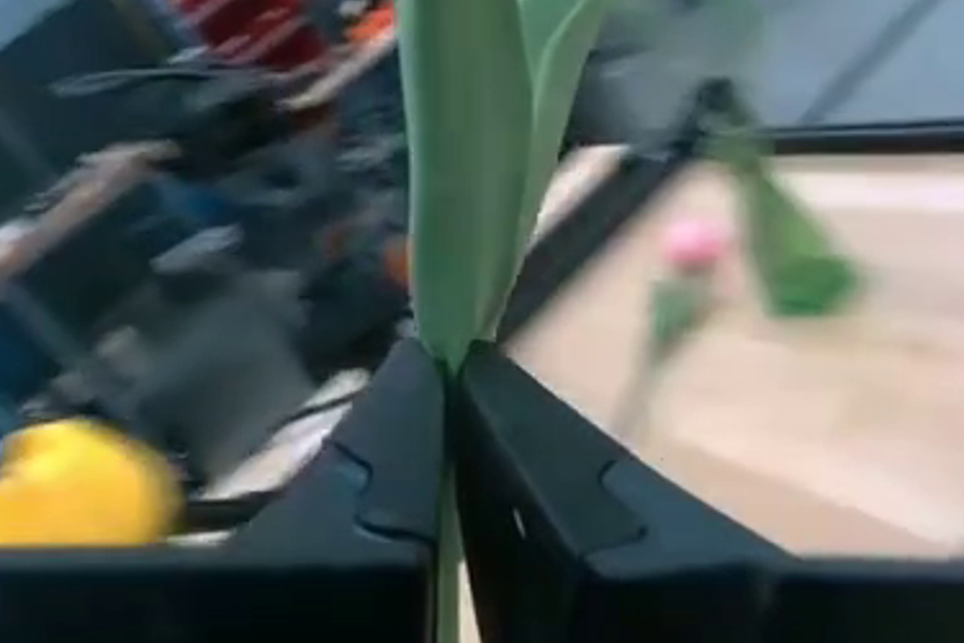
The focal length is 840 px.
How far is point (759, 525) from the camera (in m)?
0.445
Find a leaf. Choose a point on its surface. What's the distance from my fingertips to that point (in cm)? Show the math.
Where the fingertips would meet: at (456, 370), depth ≈ 10.9 cm
Leaf: at (466, 86), depth ≈ 9.9 cm
Forward = object depth - fingertip depth = 9.9 - 10.9 = -1.0 cm
Right of the fingertips ≈ 0.0 cm
Down from the fingertips ≈ -3.5 cm
Distance = √(forward² + right² + down²) = √((-1.0)² + 0.0² + (-3.5)²) = 3.6 cm
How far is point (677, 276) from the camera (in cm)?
67.3
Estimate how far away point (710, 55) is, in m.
3.232
